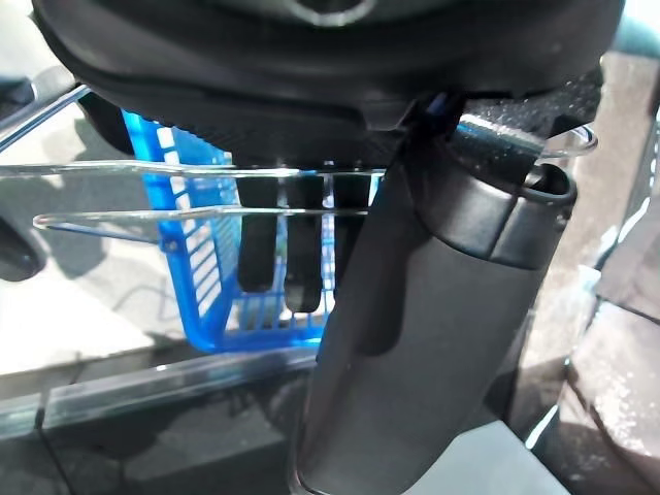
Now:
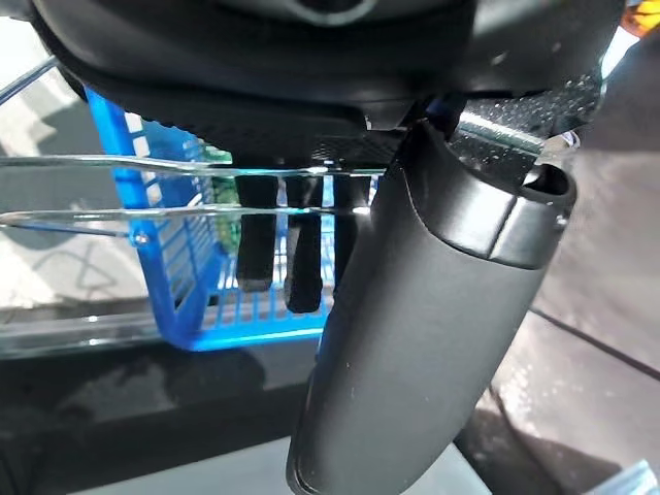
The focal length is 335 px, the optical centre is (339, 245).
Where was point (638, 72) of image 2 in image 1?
out of view
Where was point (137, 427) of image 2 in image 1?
[213, 470]
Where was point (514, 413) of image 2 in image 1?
[614, 427]
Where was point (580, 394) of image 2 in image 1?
out of view
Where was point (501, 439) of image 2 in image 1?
[601, 458]
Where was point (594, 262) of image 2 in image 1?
out of view
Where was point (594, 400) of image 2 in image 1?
out of view
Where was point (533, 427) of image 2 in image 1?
[640, 444]
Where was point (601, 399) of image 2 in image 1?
out of view
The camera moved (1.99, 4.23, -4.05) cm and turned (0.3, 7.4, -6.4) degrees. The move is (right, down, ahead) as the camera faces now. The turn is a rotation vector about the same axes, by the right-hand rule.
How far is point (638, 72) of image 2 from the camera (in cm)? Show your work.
In image 1: out of view, so can't triangulate
Depth ≈ 55.7 cm
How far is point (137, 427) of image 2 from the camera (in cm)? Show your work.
In image 1: (213, 470)
Lens distortion: small
Corrected for the turn = (213, 470) rotated by (-0.3, -7.4, 6.4) degrees = (133, 468)
Disparity in y = 468 − 427 = 41 px
Pixels from centre = 468 − 245 = 223 px
Depth = (focal length × move down − pixels from centre × move ahead) / disparity = (335 × 4.23 − 223 × (-4.05)) / 41 = (1417.05 − (-903.15)) / 41 = 2320.2 / 41 = 56.6 cm
